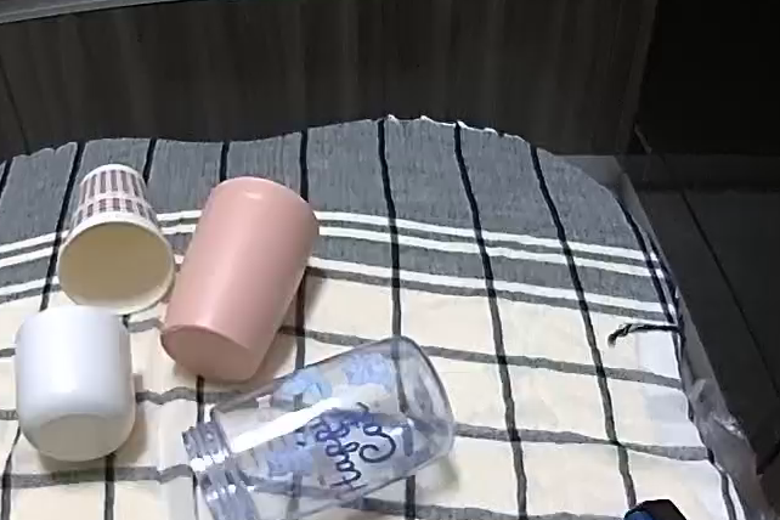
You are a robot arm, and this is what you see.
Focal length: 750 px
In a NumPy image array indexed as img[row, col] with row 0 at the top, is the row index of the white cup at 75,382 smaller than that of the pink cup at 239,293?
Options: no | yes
no
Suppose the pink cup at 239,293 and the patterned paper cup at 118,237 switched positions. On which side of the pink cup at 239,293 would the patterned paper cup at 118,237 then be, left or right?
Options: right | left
right
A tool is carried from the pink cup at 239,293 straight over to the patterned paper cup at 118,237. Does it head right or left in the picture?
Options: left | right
left
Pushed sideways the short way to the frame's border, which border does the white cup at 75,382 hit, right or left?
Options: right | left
left
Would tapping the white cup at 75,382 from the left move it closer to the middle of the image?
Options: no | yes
yes
